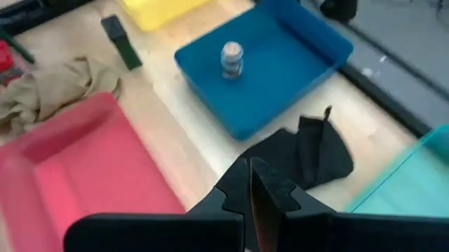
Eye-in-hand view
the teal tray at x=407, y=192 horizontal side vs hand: Right
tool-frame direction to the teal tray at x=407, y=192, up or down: Down
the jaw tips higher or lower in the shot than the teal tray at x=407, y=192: Higher
